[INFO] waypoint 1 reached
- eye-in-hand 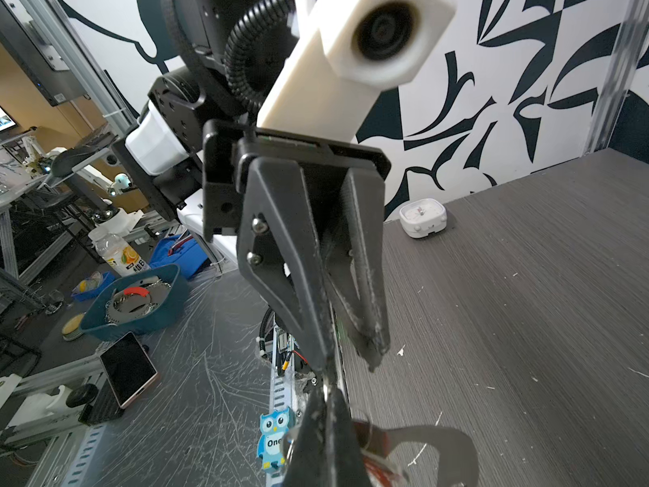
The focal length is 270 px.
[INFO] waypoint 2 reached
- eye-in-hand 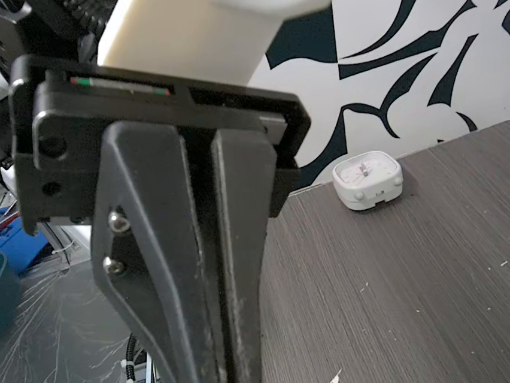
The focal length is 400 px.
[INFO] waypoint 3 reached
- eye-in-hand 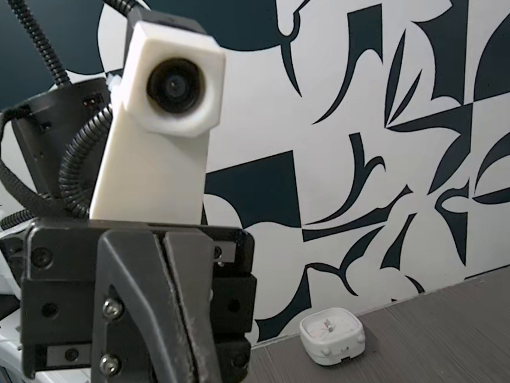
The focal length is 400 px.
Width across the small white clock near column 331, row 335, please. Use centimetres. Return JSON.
{"value_cm": 9.9}
